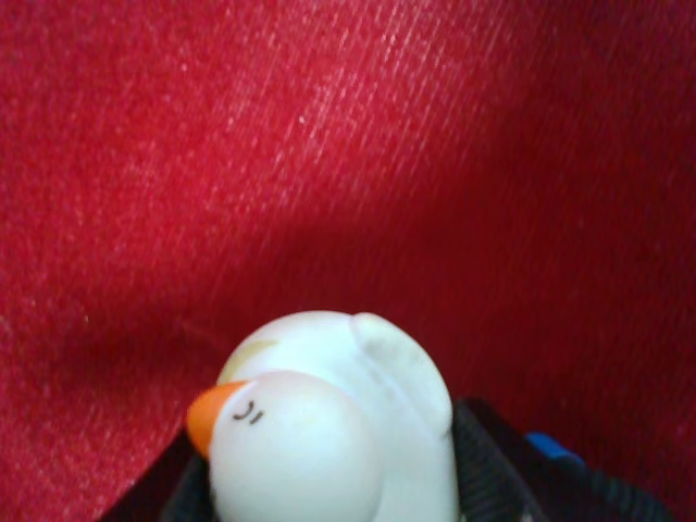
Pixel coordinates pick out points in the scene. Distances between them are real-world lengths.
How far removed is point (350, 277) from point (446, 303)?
1.9 cm

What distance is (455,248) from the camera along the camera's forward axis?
127 millimetres

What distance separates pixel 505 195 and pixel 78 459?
0.315 ft

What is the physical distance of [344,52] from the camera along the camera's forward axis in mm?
121

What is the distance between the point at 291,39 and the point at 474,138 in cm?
3.8

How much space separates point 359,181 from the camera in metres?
0.124

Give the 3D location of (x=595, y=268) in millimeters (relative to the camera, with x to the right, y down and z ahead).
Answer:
(48, 2, 129)

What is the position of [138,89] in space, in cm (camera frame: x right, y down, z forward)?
(-3.7, -3.0, 11.9)

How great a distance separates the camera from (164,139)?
121 mm

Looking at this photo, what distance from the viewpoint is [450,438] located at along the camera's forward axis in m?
0.105

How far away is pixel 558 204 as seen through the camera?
127 millimetres

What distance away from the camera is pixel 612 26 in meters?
0.124

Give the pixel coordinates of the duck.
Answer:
[327, 418]

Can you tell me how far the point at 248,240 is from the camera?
0.125 metres
